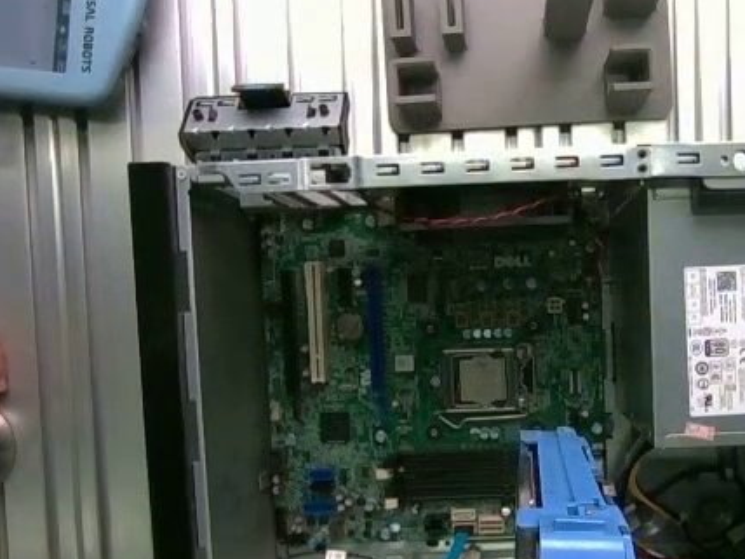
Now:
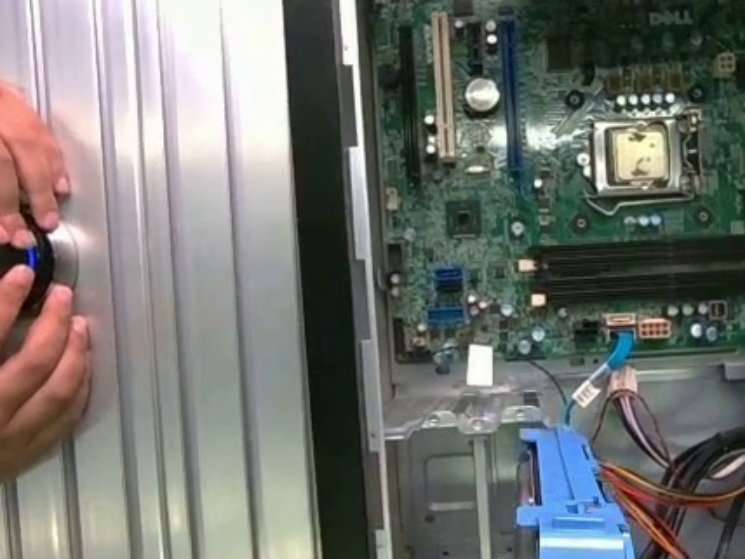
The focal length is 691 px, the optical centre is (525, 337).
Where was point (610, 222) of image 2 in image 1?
[458, 432]
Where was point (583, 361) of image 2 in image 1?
[438, 543]
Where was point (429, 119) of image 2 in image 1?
[303, 347]
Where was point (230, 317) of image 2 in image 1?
[144, 495]
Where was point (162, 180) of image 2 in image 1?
[88, 379]
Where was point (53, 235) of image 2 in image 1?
out of view
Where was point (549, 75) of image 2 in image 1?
[408, 308]
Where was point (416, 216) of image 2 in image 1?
[296, 424]
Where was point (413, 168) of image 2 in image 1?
[293, 383]
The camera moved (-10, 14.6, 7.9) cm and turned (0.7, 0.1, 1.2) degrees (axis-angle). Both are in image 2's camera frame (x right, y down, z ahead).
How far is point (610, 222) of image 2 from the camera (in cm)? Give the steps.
Match in image 1: (458, 432)
Lens distortion: small
Without the rotation = (458, 432) rotated by (-0.7, -0.1, -1.2) degrees = (459, 442)
Disparity in y = 442 - 222 = 220 px
Pixels from centre = 442 - 337 = 105 px
Depth = (focal length * move down - pixels from centre * move ahead) / disparity = (691 * 14.6 - 105 * 7.9) / 220 = (10088.6 - 829.5) / 220 = 9259.1 / 220 = 42.1 cm
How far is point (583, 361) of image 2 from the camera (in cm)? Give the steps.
Match in image 1: (438, 543)
Lens distortion: small
Without the rotation = (438, 543) rotated by (-0.7, -0.1, -1.2) degrees = (441, 554)
Disparity in y = 554 - 361 = 193 px
Pixels from centre = 554 - 337 = 217 px
Depth = (focal length * move down - pixels from centre * move ahead) / disparity = (691 * 14.6 - 217 * 7.9) / 193 = (10088.6 - 1714.3) / 193 = 8374.3 / 193 = 43.4 cm
